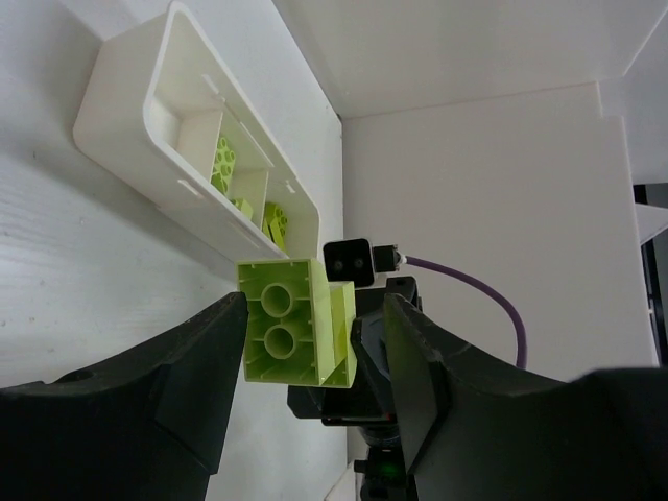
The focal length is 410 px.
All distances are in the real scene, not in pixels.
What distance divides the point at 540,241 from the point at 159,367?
0.80 meters

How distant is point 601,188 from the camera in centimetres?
74.8

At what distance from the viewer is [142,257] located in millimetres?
282

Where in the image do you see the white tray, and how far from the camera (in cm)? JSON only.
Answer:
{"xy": [125, 125], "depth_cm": 20.8}

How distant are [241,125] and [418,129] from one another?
60.9cm

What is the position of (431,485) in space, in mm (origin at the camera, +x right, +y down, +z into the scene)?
(20, 49, 86)

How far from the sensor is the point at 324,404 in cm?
25.5

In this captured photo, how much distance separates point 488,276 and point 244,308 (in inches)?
27.92

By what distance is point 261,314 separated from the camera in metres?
0.16

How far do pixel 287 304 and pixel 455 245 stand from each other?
2.296 ft

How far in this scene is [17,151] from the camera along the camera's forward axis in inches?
7.98

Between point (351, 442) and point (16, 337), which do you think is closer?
point (16, 337)

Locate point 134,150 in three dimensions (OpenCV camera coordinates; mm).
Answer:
(-111, -58, 223)

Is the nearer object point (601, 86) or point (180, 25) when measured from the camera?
point (180, 25)

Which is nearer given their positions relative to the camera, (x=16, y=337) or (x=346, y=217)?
(x=16, y=337)

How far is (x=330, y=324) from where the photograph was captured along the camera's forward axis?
6.56 inches

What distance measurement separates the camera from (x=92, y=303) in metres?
0.24

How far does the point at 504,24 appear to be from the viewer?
62.2 centimetres
